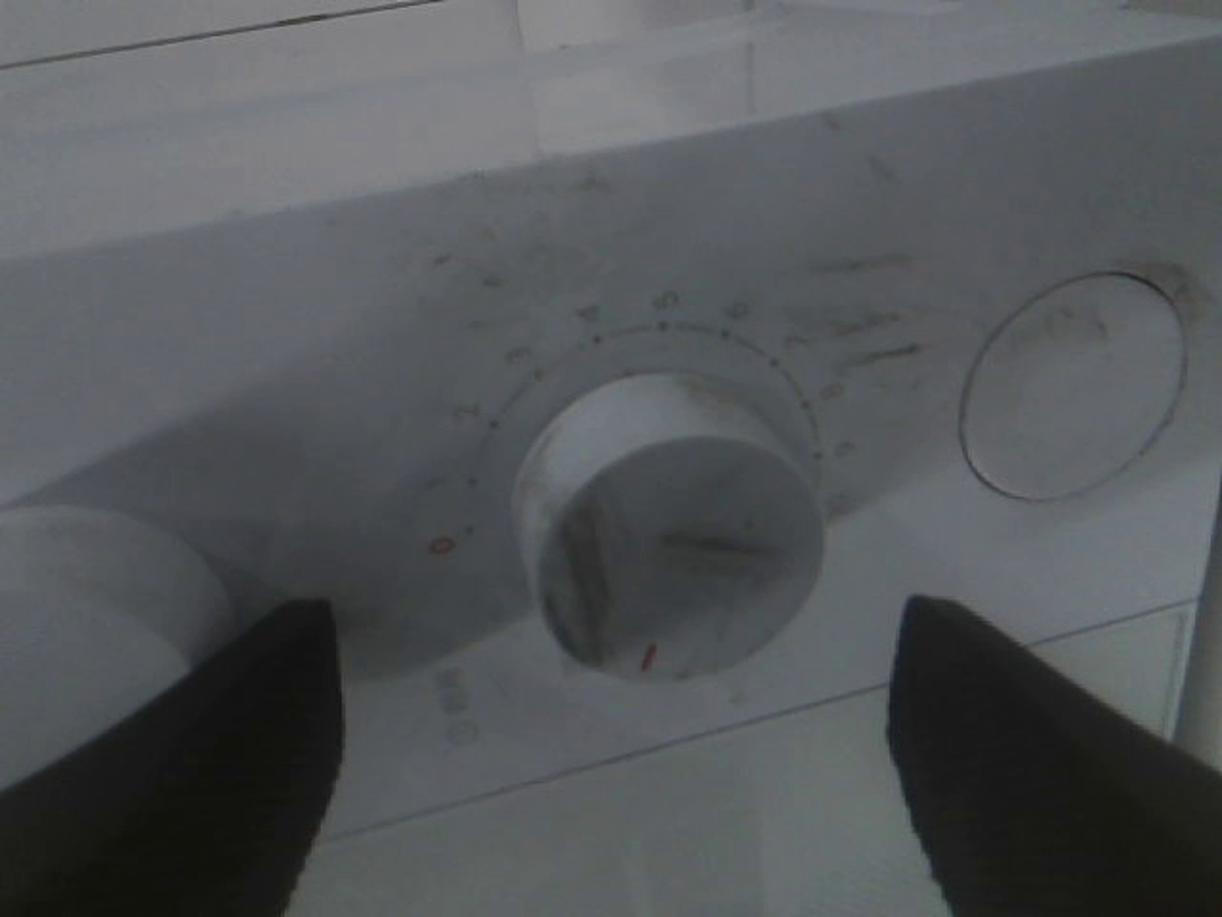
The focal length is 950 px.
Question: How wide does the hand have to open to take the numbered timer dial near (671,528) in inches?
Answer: 1.4 inches.

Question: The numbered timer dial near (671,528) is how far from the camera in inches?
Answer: 4.5 inches.

